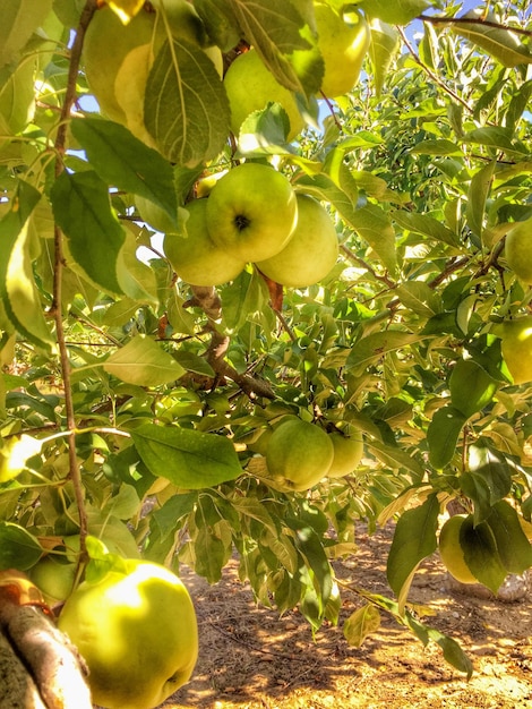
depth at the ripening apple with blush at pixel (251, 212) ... 0.540m
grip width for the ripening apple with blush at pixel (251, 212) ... 0.072m
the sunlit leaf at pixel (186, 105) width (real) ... 0.053m
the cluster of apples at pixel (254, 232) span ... 0.133m
